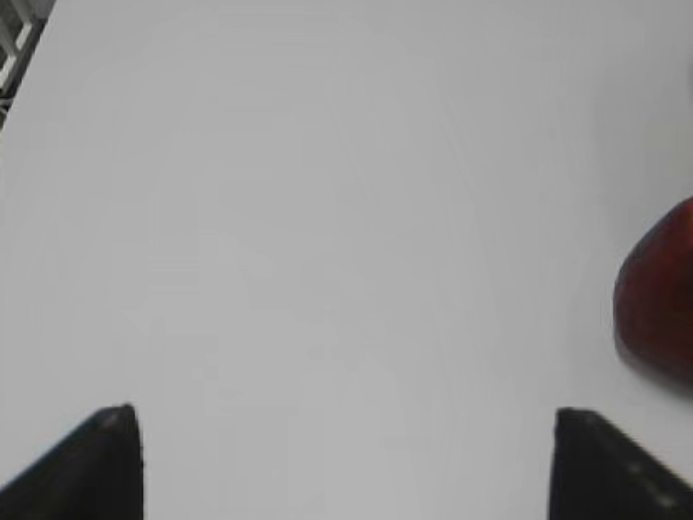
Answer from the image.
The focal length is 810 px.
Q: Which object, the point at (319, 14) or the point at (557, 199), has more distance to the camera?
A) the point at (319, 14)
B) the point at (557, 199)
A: A
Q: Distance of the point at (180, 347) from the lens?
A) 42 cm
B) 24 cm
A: A
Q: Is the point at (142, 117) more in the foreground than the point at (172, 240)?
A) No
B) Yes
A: A
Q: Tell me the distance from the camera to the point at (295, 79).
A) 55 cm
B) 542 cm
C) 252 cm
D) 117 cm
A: A
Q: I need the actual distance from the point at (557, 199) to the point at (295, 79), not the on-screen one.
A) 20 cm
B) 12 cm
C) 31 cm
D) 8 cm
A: A
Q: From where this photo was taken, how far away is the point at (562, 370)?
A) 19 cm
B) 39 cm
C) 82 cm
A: B
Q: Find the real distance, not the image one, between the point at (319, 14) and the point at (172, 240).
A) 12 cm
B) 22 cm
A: B
